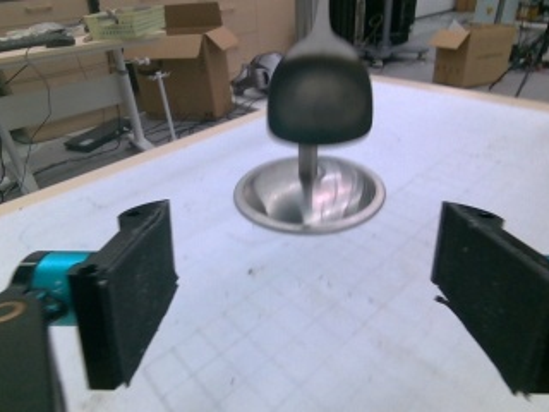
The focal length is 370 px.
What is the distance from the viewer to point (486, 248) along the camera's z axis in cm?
8.2

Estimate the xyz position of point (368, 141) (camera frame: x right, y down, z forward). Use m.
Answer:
(0.118, -0.081, 0.473)

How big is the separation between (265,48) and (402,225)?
3.078m

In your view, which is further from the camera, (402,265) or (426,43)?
(426,43)

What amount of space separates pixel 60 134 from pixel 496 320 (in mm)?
2685

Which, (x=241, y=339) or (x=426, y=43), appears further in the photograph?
(x=426, y=43)

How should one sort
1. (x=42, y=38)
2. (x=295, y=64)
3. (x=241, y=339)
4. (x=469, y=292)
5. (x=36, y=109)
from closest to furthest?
(x=469, y=292) < (x=241, y=339) < (x=295, y=64) < (x=42, y=38) < (x=36, y=109)

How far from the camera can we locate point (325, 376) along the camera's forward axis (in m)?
0.207

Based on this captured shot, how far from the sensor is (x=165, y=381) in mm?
209

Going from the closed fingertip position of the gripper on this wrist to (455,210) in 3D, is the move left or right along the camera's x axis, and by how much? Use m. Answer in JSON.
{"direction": "right", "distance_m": 0.039}

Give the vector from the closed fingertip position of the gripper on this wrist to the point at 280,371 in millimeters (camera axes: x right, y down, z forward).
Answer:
(-4, 87, 98)

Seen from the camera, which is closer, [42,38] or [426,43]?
[42,38]

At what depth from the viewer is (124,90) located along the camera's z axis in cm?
183.2

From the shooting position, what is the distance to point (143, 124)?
2402 millimetres

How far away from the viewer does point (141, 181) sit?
1.373 feet

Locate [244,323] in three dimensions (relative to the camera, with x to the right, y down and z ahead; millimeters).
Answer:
(-20, 77, 242)

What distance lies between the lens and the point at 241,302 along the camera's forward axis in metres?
0.257

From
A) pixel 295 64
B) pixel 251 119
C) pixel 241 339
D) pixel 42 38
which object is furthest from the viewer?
pixel 42 38

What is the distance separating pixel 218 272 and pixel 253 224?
6.6 centimetres

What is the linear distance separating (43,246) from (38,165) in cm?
199.7

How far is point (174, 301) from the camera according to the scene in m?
0.261

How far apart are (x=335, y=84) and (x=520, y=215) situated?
0.198 metres

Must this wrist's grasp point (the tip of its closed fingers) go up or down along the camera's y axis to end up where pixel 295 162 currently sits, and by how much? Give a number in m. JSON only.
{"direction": "up", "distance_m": 0.056}

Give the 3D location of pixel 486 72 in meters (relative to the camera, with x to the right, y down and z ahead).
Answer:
(1.461, -0.919, 2.580)

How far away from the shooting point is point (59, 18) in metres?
2.070

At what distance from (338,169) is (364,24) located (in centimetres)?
360.6

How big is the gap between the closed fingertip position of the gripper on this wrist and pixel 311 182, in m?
0.264
